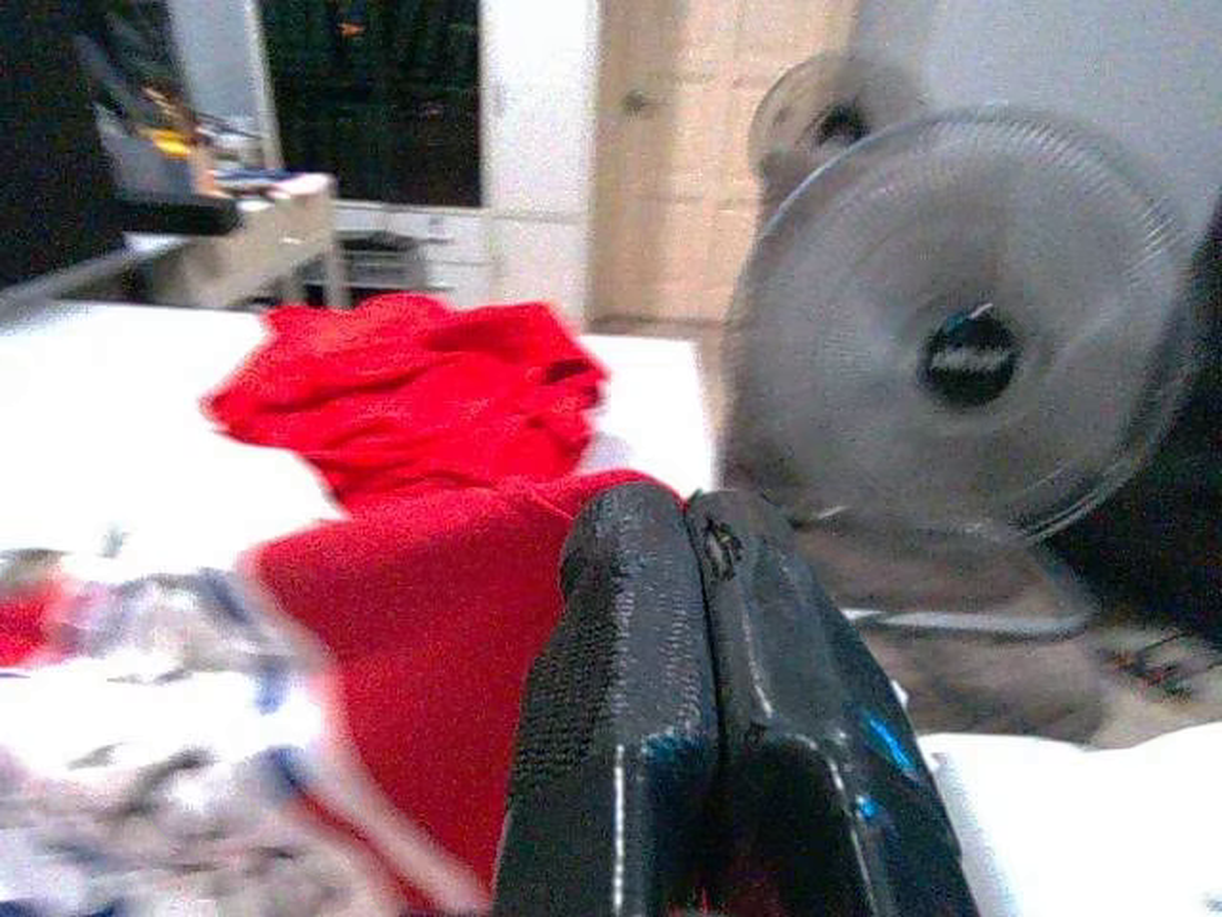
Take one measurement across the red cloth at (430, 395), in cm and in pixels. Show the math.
Real span ≈ 28.8 cm
Endpoints: (218, 420), (603, 376)
Span in the image = √((603 − 218)² + (420 − 376)²) = 388 px
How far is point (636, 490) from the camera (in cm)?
8.7
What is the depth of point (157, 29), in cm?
105.6
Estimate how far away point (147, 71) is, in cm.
106.3
